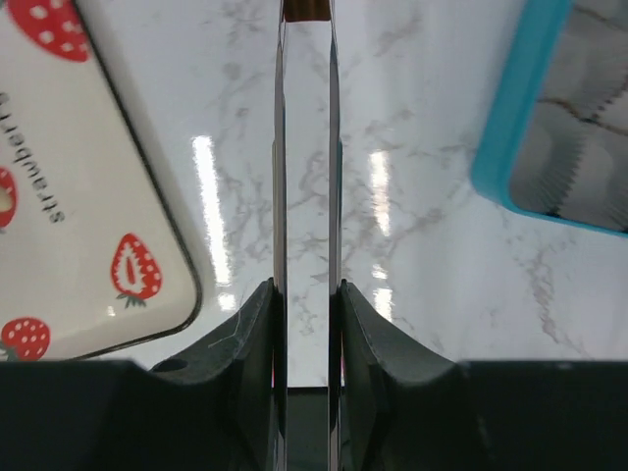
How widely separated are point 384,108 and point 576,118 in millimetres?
129

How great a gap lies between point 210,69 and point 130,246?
162mm

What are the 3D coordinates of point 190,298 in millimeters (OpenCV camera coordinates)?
(-106, 54, 335)

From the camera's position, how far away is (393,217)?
31.3 cm

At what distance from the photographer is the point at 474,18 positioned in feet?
0.88

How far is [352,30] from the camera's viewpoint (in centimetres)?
27.6

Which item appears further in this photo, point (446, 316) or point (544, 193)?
point (446, 316)

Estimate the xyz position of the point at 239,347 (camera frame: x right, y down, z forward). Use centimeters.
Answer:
(-1.6, 2.5, 8.4)

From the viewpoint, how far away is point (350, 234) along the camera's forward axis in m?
0.32

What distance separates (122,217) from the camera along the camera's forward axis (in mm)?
320

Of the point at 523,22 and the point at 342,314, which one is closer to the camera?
the point at 342,314

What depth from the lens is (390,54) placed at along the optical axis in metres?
0.28

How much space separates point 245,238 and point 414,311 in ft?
0.52

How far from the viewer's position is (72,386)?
33 mm

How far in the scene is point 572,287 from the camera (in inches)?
12.64

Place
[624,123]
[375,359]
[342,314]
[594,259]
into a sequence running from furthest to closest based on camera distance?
[594,259] > [624,123] > [342,314] > [375,359]

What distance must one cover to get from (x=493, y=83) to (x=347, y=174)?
12.5 centimetres
